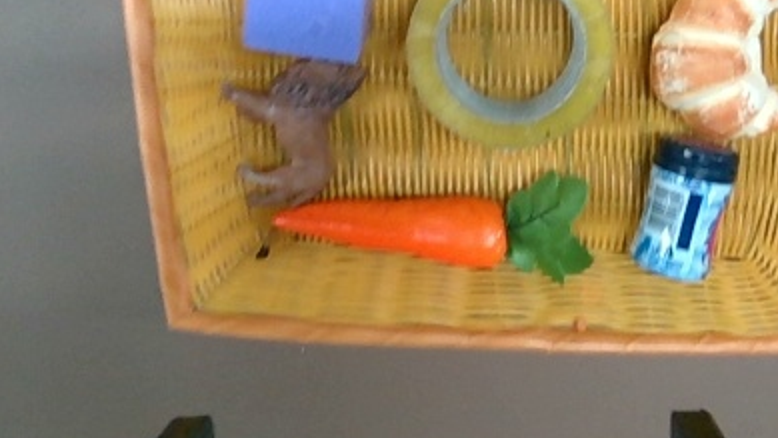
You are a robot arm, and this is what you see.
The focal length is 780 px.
Query: If a hand at the photo's centre retreats from the croissant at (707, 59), does it go right or left?
Result: left
Query: If x-coordinates increased from the right edge toward the left edge, would the croissant have a higher x-coordinate than the tape?
Result: no
